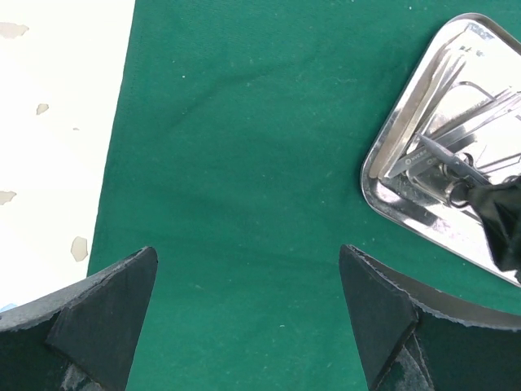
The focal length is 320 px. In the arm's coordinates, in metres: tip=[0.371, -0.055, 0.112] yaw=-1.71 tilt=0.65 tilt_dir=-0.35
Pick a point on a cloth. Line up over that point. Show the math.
Cloth: at (256, 103)
Going straight down, the gripper lands at: (233, 205)
Error right in the picture ~ 0.017 m
Error up in the picture ~ 0.073 m
Picture right, in the arm's axes = (cos(yaw), sin(yaw)) = (cos(-1.71), sin(-1.71)) = (-0.139, -0.990)
Picture up, in the arm's axes = (-sin(yaw), cos(yaw)) = (0.990, -0.139)
Move = error right * picture right + error up * picture up = 0.017 * (-0.139, -0.990) + 0.073 * (0.990, -0.139) = (0.070, -0.027) m
Target = tip + move = (0.371, -0.055) + (0.070, -0.027) = (0.441, -0.082) m
Length of the move = sqrt(0.070**2 + (-0.027)**2) = 0.075 m
Lined up already (within 0.02 m)? 0.075 >= 0.02, so no
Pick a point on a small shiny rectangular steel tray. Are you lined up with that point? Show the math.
Small shiny rectangular steel tray: at (460, 99)
Going straight down, the gripper lands at: (233, 205)
Error right in the picture ~ 0.184 m
Error up in the picture ~ 0.081 m
Picture right, in the arm's axes = (cos(yaw), sin(yaw)) = (cos(-1.71), sin(-1.71)) = (-0.139, -0.990)
Picture up, in the arm's axes = (-sin(yaw), cos(yaw)) = (0.990, -0.139)
Move = error right * picture right + error up * picture up = 0.184 * (-0.139, -0.990) + 0.081 * (0.990, -0.139) = (0.055, -0.193) m
Target = tip + move = (0.371, -0.055) + (0.055, -0.193) = (0.426, -0.248) m
Length of the move = sqrt(0.055**2 + (-0.193)**2) = 0.201 m
Lined up (within 0.02 m)? 0.201 >= 0.02, so no
